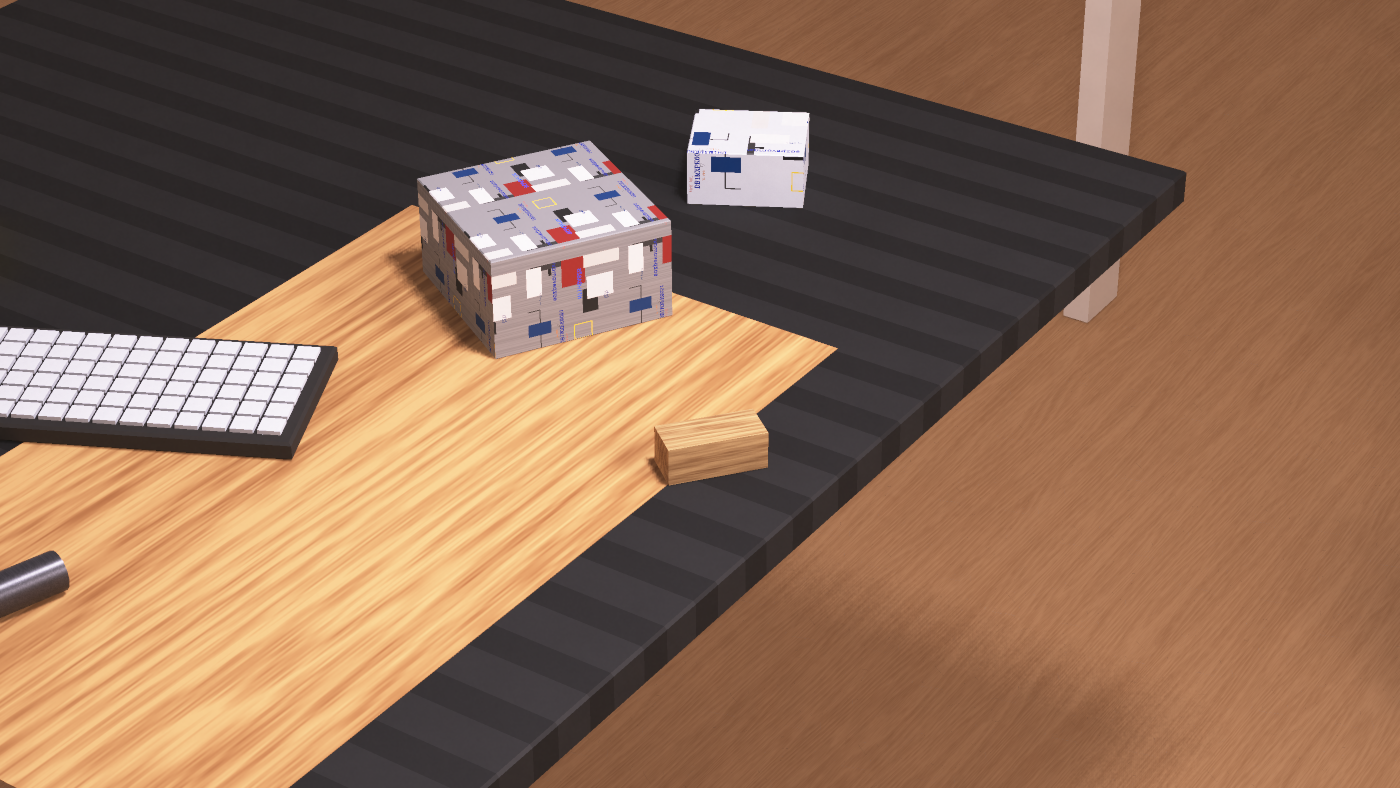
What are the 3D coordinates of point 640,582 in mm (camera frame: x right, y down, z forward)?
(-37, 118, 1770)

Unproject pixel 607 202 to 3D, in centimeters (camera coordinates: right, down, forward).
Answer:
(-6.7, -13.8, 203.3)

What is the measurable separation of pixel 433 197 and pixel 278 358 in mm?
170

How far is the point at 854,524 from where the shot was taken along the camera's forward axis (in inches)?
132.12

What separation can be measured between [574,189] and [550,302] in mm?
100

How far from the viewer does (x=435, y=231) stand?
2.057 m

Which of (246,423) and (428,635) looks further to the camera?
(246,423)

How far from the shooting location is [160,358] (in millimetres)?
1971

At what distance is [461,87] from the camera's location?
2.380 metres

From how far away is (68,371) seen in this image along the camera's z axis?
195.7cm

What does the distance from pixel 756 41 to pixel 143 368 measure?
2.660 m

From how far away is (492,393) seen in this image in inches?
77.22

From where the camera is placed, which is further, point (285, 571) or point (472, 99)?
point (472, 99)

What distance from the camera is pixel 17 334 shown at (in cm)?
200.1

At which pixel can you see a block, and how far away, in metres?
[711, 446], 1.857 metres

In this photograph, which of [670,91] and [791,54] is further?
[791,54]

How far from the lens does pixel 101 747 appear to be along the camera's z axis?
163.3cm

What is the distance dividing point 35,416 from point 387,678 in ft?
1.247
